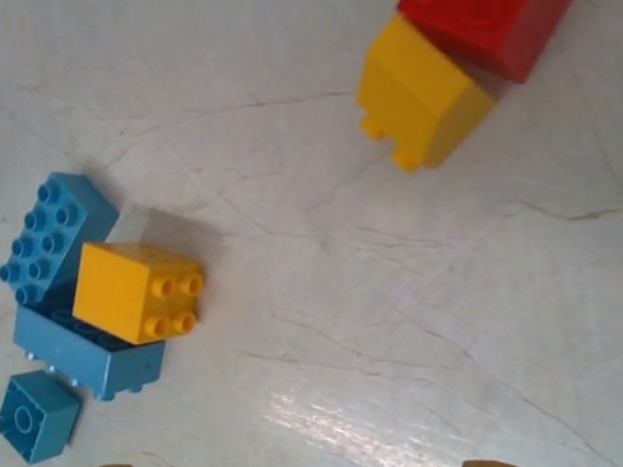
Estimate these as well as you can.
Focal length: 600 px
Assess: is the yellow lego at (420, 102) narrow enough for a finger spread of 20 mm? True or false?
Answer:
false
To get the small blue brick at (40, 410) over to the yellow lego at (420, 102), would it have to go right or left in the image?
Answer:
right
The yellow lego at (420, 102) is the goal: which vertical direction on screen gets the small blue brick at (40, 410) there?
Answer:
up
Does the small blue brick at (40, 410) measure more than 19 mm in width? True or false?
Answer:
true
